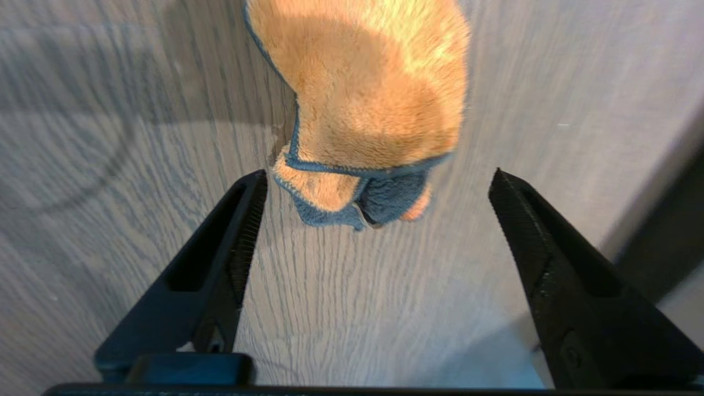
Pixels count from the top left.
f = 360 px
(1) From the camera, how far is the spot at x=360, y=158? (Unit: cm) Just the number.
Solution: 16.8
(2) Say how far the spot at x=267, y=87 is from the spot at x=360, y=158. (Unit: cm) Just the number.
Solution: 6.5
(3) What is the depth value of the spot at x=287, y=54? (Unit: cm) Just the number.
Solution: 15.5
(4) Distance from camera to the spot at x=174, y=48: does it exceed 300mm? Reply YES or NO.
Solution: NO.
